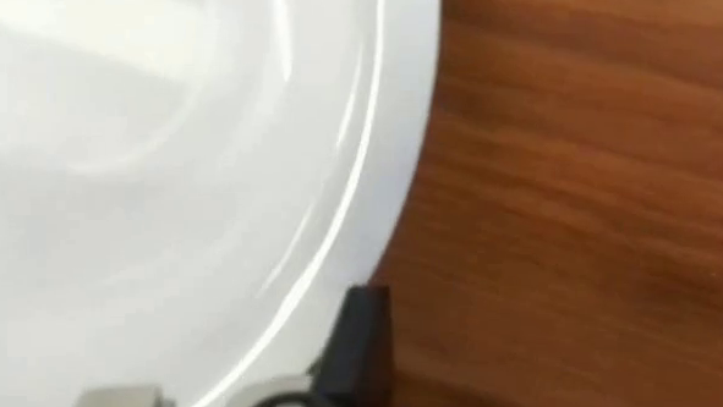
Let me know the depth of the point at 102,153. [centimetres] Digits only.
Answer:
24.8
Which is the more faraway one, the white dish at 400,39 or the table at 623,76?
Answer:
table
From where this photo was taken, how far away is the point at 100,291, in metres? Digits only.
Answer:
0.243
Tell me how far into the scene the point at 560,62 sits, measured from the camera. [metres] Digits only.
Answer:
0.216
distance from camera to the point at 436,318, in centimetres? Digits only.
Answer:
23.4
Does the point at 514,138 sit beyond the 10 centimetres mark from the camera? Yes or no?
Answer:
Yes.
